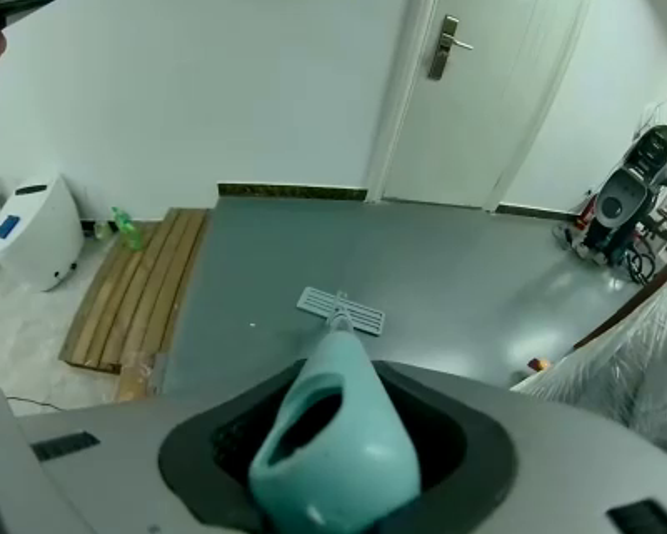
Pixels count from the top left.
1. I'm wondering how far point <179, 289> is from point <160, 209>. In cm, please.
77.4 cm.
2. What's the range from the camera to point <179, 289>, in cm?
122.0 cm.
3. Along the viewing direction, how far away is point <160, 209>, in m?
1.586 m.
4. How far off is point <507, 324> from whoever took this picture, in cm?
124.5 cm.
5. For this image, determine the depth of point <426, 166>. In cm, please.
162.2 cm.
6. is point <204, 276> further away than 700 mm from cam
Yes.
